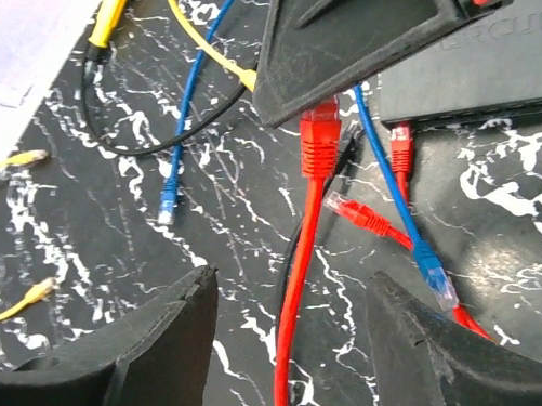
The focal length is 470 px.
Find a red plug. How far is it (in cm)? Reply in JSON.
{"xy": [401, 140], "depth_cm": 31.9}
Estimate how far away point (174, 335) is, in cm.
9.9
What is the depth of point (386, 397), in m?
0.116
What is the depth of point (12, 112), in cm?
59.5
